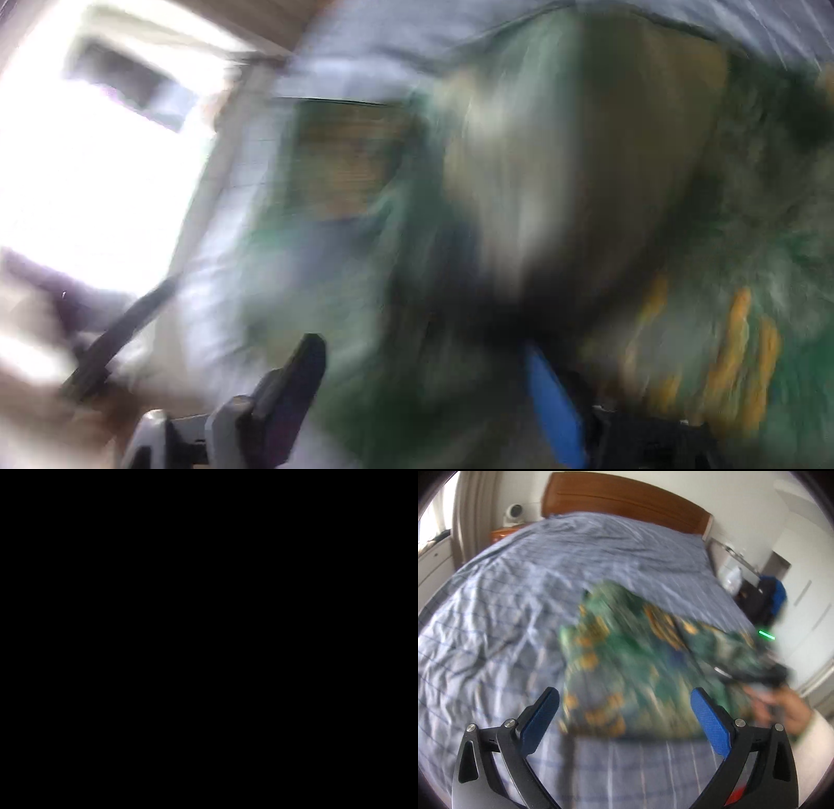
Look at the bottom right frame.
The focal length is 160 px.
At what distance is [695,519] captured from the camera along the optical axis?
4.073ft

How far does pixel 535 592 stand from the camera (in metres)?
0.369

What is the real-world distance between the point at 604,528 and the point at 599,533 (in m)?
0.106

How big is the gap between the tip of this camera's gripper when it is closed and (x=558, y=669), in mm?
179

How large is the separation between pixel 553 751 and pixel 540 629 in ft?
0.791

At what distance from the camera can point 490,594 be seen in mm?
313

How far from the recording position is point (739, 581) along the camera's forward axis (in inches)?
54.43

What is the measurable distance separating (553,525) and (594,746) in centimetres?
132.2

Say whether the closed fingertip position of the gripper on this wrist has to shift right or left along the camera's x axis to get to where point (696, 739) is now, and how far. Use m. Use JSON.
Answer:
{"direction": "right", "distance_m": 0.136}

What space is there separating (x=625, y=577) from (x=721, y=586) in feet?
2.604

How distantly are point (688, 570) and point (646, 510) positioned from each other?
0.916 m

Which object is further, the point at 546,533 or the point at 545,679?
the point at 546,533

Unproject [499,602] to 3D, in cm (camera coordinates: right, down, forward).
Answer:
(-32.3, -10.6, 31.2)

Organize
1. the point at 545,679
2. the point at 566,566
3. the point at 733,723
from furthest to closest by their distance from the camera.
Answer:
the point at 566,566 > the point at 545,679 > the point at 733,723

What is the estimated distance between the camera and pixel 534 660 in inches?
10.24

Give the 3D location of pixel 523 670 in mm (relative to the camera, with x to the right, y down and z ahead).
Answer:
(-178, 46, 238)

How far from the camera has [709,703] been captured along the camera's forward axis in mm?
87

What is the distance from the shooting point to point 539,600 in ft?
1.169

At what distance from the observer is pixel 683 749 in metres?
0.223

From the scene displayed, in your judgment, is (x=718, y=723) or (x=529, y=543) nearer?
(x=718, y=723)

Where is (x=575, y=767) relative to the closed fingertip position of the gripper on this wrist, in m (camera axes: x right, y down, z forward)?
(-0.069, 0.140, 0.038)

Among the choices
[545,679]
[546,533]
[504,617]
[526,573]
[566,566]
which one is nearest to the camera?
[545,679]

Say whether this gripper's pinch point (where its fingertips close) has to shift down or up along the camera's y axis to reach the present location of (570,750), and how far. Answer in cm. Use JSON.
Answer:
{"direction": "down", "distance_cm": 11.8}

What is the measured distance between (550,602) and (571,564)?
9.44 inches

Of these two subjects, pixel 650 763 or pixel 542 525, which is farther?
pixel 542 525

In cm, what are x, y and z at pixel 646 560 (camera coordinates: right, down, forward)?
(11.8, -44.8, 77.5)

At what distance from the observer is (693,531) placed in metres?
1.349
